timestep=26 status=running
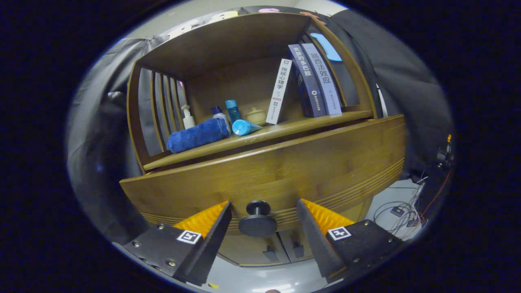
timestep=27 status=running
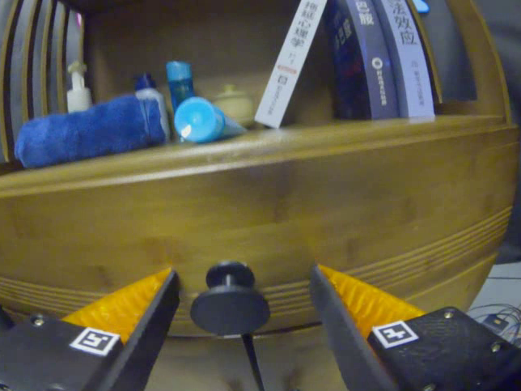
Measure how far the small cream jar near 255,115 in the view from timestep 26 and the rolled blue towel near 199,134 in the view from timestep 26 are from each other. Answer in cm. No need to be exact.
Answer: 21
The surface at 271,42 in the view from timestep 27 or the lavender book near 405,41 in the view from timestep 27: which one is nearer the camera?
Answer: lavender book near 405,41 in the view from timestep 27
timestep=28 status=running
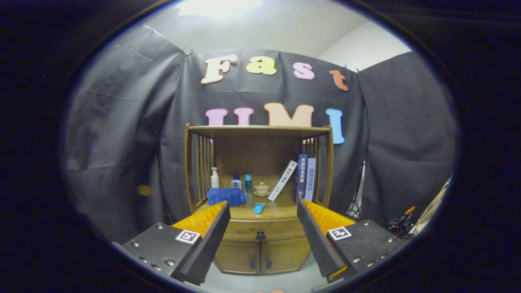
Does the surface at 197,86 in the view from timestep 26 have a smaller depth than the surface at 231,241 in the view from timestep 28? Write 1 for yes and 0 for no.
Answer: 0
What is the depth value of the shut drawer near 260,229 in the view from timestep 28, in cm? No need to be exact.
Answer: 42
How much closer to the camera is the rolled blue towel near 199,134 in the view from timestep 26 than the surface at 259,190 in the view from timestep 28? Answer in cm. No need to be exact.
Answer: 38
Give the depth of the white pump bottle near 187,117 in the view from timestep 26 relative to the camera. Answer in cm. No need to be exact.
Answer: 44
